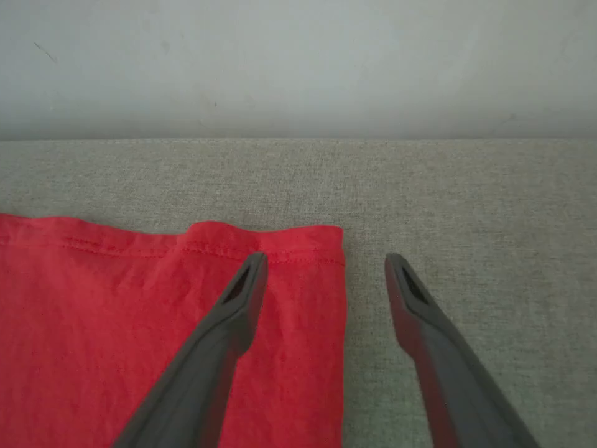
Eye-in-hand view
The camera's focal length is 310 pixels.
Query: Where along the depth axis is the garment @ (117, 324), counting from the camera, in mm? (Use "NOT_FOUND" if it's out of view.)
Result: Approximately 151 millimetres.
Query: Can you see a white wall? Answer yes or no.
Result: Yes.
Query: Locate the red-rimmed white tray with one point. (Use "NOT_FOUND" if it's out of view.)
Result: NOT_FOUND
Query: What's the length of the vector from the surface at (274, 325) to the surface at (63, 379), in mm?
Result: Approximately 97 millimetres.
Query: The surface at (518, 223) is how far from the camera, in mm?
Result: Approximately 152 millimetres.
